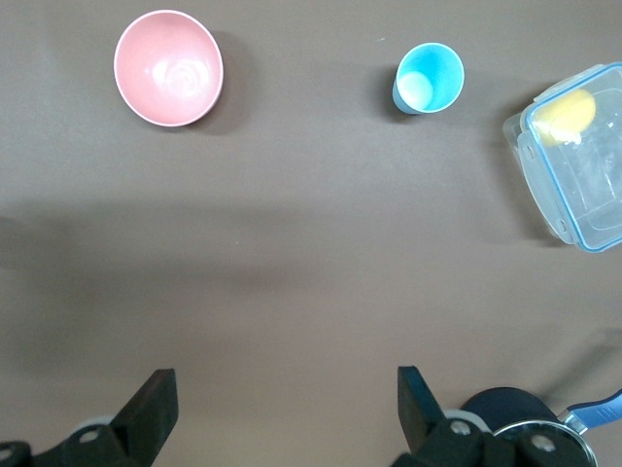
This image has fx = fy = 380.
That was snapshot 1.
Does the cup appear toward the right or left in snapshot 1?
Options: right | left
right
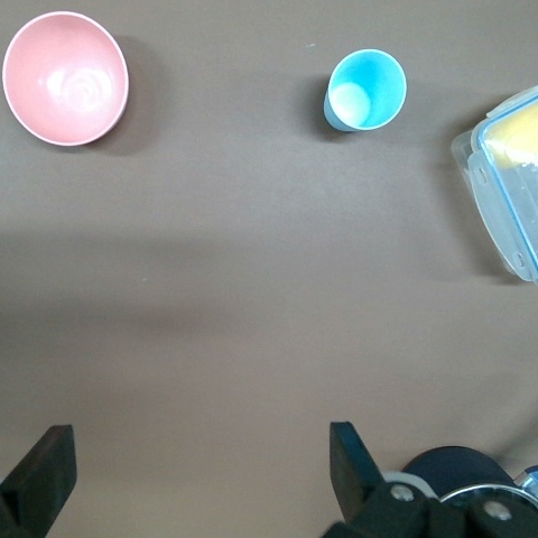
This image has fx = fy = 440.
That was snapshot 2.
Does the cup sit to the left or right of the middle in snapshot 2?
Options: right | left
right
